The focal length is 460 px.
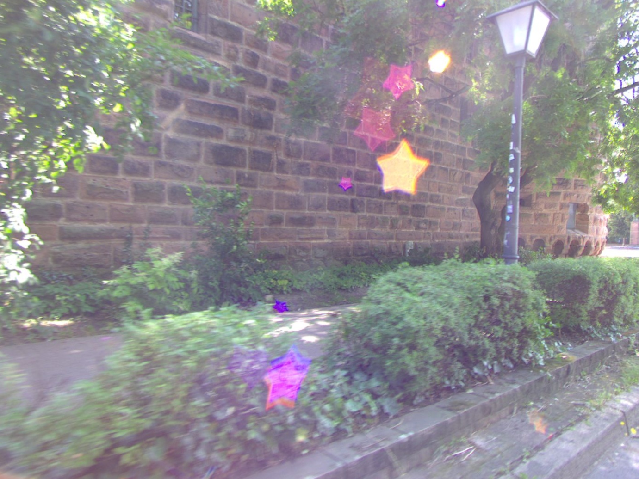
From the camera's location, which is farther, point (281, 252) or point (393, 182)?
point (393, 182)

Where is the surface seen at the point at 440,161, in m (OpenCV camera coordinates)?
(3.86, -2.40, 14.81)

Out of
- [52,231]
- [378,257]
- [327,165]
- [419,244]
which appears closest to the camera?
[52,231]

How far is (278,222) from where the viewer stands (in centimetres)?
1053

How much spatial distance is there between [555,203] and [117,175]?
1522 cm

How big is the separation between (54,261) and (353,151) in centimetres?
743

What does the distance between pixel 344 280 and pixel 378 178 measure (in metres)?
4.43

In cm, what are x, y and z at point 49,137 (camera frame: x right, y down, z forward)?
(-223, -81, 376)

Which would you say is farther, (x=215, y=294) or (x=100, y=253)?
(x=100, y=253)

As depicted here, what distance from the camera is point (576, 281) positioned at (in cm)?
521

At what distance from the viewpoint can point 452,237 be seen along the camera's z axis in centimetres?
1557

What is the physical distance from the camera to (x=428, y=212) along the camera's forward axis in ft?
47.6

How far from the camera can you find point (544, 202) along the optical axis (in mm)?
17131

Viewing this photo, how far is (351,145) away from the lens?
1206 cm

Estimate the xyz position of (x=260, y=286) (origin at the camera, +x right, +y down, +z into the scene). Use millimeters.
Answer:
(-1020, 790, 7909)

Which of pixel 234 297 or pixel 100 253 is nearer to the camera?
pixel 234 297

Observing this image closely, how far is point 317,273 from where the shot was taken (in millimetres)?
10340

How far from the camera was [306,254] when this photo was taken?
1118 cm

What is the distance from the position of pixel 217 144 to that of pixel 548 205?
1312 centimetres

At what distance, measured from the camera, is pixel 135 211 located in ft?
27.0

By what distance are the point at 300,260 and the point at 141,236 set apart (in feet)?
12.9

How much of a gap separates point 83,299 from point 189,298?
140 centimetres

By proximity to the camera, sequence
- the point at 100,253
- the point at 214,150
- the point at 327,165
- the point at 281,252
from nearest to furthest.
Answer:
the point at 100,253 → the point at 214,150 → the point at 281,252 → the point at 327,165
